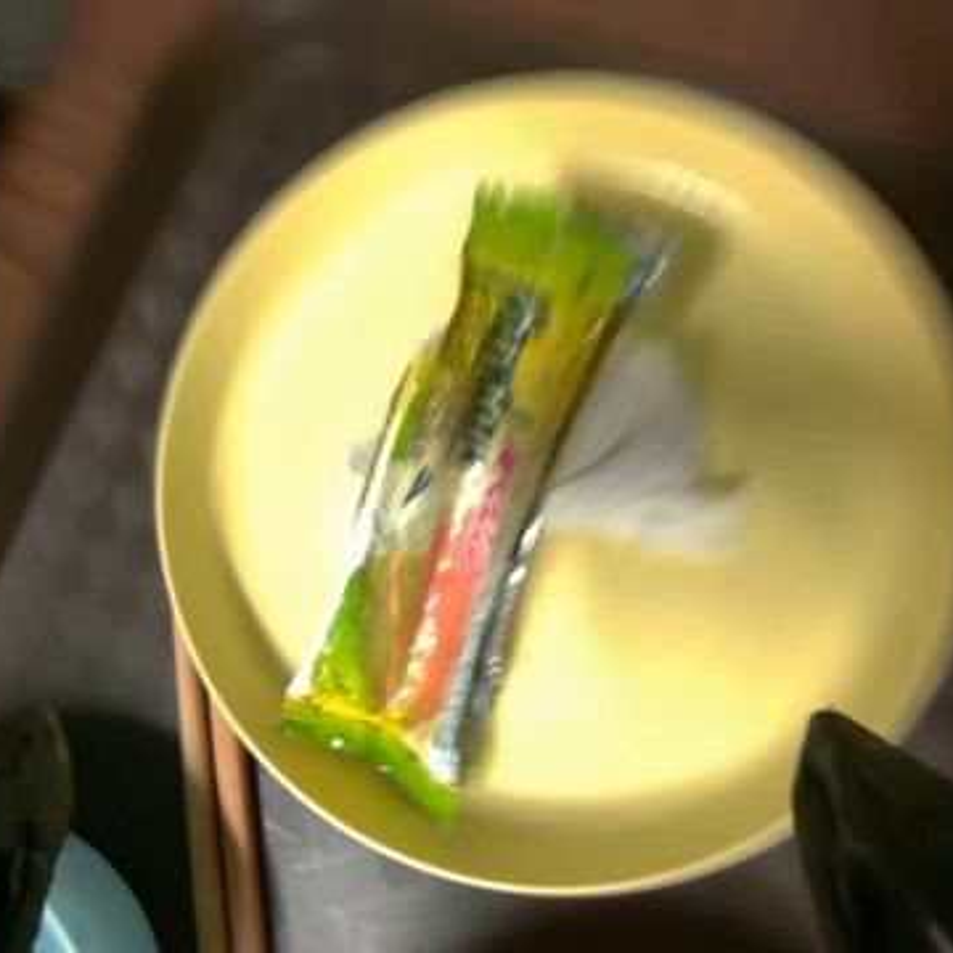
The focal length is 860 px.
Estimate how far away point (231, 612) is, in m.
0.217
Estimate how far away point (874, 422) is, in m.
0.192
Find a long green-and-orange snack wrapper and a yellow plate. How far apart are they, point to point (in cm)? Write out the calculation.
Long green-and-orange snack wrapper: pixel (485, 398), depth ≈ 18.0 cm
Yellow plate: pixel (684, 652), depth ≈ 20.0 cm
Offset in the image plane ≈ 7.5 cm
Depth offset = 20.0 - 18.0 = 2.0 cm
Straight-line distance = √(offset in the image plane² + depth offset²) = √(7.5² + 2.0²) = 7.8 cm
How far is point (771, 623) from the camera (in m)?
0.196
